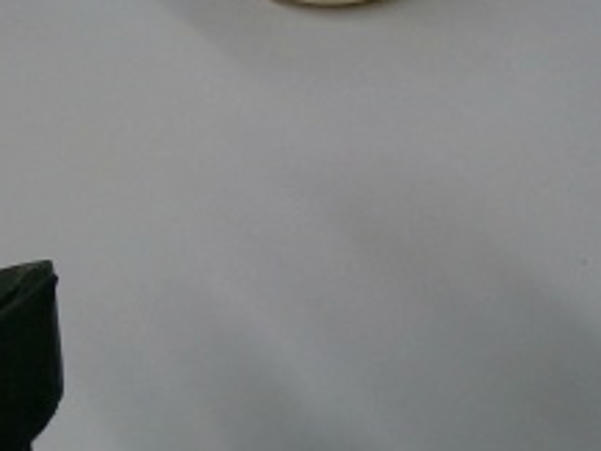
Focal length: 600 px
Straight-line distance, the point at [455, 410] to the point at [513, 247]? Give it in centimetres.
5.6 centimetres
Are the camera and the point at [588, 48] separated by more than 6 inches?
yes
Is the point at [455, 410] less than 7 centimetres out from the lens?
no
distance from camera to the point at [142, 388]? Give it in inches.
6.6 inches
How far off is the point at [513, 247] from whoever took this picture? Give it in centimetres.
18.5 centimetres
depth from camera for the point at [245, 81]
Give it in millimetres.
240 millimetres
